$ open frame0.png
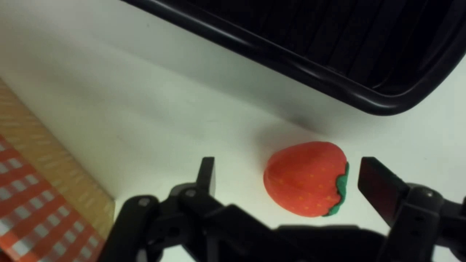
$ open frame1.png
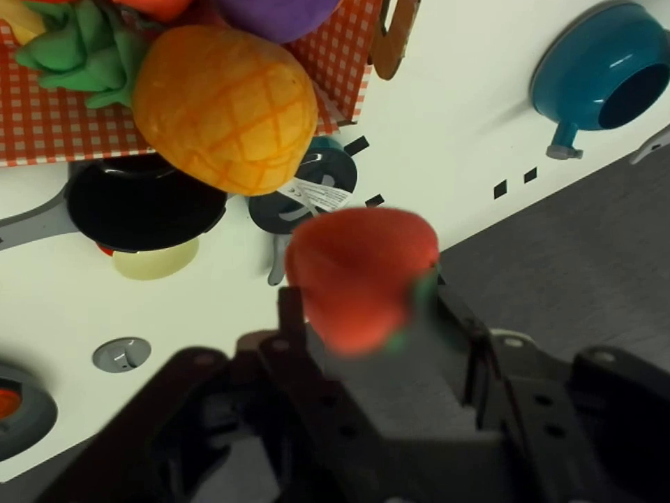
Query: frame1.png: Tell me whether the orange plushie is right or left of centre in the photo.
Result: left
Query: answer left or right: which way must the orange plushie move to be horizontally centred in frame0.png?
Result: left
